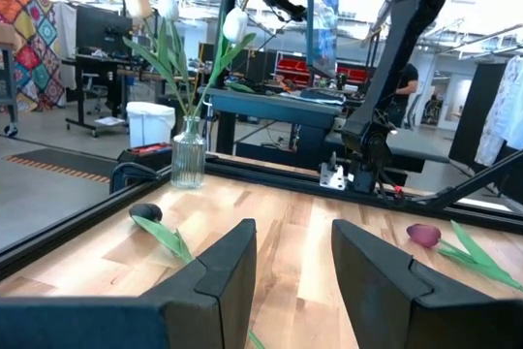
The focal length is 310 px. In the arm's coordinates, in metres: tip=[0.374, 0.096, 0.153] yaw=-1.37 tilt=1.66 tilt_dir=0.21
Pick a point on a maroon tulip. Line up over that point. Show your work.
Maroon tulip: pixel (424, 234)
Where the gripper would land: below the picture
Offset right in the picture ≈ 0.248 m
Offset up in the picture ≈ 0.336 m
Picture right, in the arm's axes = (cos(yaw), sin(yaw)) = (cos(-1.37), sin(-1.37)) = (0.199, -0.980)
Picture up, in the arm's axes = (-sin(yaw), cos(yaw)) = (0.980, 0.199)
Move = offset right × picture right + offset up × picture up = 0.248 × (0.199, -0.980) + 0.336 × (0.980, 0.199) = (0.379, -0.176) m
Target = tip + move = (0.374, 0.096) + (0.379, -0.176) = (0.753, -0.080) m
Length of the move = √(0.379² + (-0.176)²) = 0.418 m
Already lined up (within 0.02 m)? 0.418 ≥ 0.02, so no
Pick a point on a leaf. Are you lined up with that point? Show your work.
Leaf: pixel (480, 256)
Where the gripper would land: below the picture
Offset right in the picture ≈ 0.301 m
Offset up in the picture ≈ 0.282 m
Picture right, in the arm's axes = (cos(yaw), sin(yaw)) = (cos(-1.37), sin(-1.37)) = (0.199, -0.980)
Picture up, in the arm's axes = (-sin(yaw), cos(yaw)) = (0.980, 0.199)
Move = offset right × picture right + offset up × picture up = 0.301 × (0.199, -0.980) + 0.282 × (0.980, 0.199) = (0.336, -0.239) m
Target = tip + move = (0.374, 0.096) + (0.336, -0.239) = (0.710, -0.143) m
Length of the move = √(0.336² + (-0.239)²) = 0.412 m
Lined up (within 0.02 m)? 0.412 ≥ 0.02, so no
